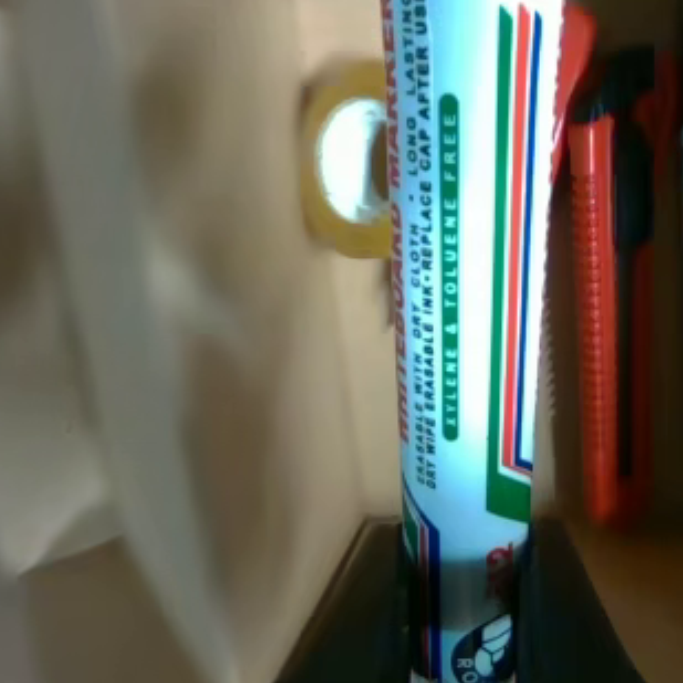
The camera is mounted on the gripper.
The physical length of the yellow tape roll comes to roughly 5.8 cm.
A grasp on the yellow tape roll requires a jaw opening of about 2.1 cm.
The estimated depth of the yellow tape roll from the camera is 21.5 cm.
